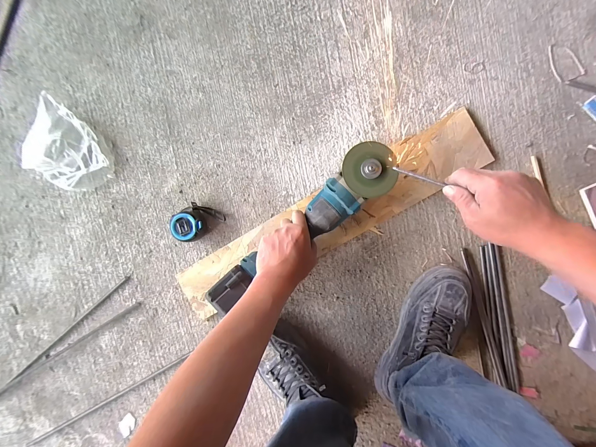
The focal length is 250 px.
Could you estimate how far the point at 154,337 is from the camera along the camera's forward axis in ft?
1.746

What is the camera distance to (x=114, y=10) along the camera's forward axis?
500 mm

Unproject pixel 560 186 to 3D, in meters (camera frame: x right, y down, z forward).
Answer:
(0.460, -0.065, 0.441)

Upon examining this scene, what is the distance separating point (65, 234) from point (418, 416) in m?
0.712

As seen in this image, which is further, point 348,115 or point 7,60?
point 7,60

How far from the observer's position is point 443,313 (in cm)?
41.9

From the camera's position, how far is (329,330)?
495 millimetres

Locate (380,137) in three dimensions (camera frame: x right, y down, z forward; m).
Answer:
(0.153, -0.158, 0.464)

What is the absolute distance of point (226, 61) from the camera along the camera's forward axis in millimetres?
484

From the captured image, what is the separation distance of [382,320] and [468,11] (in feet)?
1.889

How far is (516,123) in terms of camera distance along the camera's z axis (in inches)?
17.31

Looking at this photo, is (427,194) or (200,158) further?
(200,158)

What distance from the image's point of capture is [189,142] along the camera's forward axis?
498 mm

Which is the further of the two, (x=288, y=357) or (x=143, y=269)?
(x=143, y=269)

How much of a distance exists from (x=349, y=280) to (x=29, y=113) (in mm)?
754

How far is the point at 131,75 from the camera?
1.648 feet

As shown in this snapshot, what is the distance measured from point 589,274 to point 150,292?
65.4cm

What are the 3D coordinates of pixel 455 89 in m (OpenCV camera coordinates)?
(0.280, -0.239, 0.447)

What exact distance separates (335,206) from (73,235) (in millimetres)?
553

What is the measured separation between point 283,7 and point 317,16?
6.5cm

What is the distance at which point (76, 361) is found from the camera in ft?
1.832
